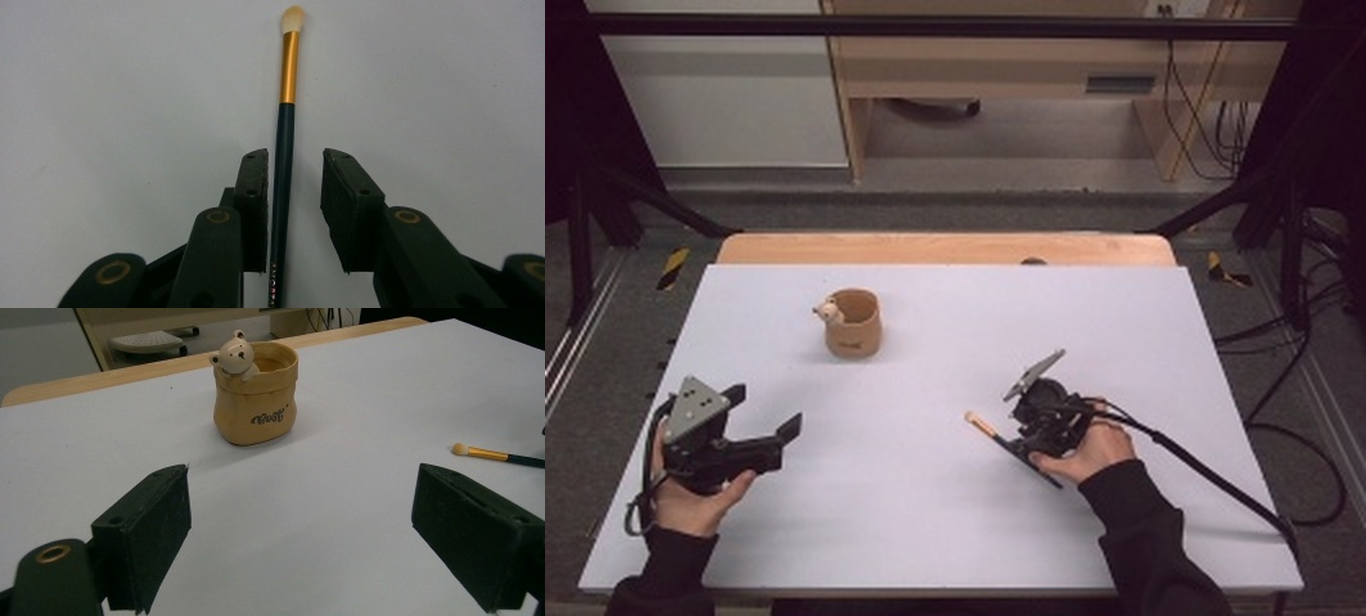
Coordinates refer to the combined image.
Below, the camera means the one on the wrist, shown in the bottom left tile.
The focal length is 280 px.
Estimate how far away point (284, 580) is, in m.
0.188
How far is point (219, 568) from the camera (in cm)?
19.3
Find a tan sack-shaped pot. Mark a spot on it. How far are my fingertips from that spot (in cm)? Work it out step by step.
Where the fingertips would meet: pixel (296, 480), depth ~ 11.4 cm
Tan sack-shaped pot: pixel (257, 395), depth ~ 24.6 cm
Forward = object depth - fingertip depth = 24.6 - 11.4 = 13.2 cm
Right of the fingertips ~ -2.3 cm
Down from the fingertips ~ -6.6 cm
Total distance = sqrt(forward**2 + right**2 + down**2) = sqrt(13.2**2 + (-2.3)**2 + (-6.6)**2) = 14.9 cm
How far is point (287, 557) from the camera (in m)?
0.200
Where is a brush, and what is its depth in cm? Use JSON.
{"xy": [489, 454], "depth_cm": 27.2}
